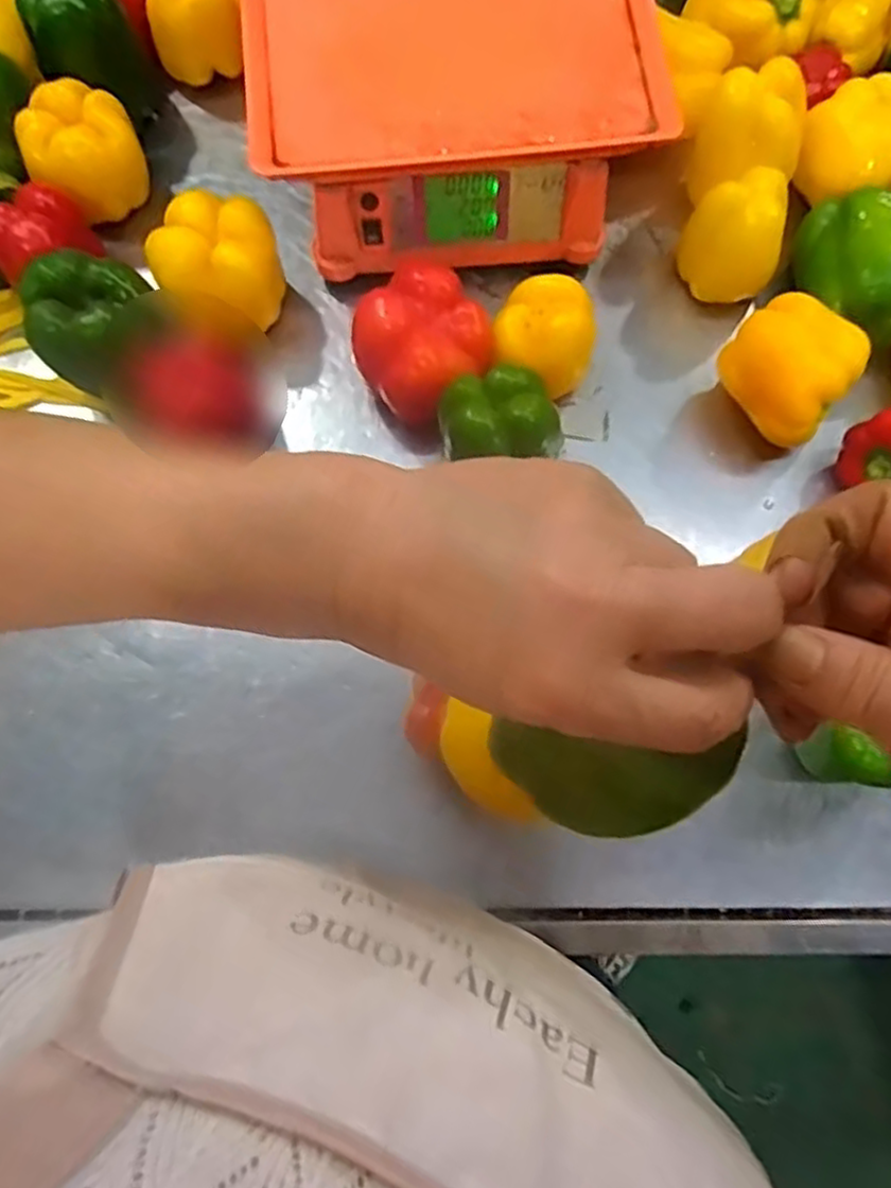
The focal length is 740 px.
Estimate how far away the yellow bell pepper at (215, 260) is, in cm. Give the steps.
Opposite edges: (211, 192), (212, 328)
Actual size ≈ 10.5 cm
Size in pixels = √((212 - 211)² + (328 - 192)²) = 136 px
Distance from the camera = focal length × actual size / size in pixels = 740 × 10.5 / 136 = 57.1 cm
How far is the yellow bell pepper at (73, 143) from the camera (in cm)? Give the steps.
Opposite edges: (91, 87), (92, 224)
Actual size ≈ 11.3 cm
Size in pixels = √((92 - 91)² + (224 - 87)²) = 137 px
Distance from the camera = focal length × actual size / size in pixels = 740 × 11.3 / 137 = 61.0 cm
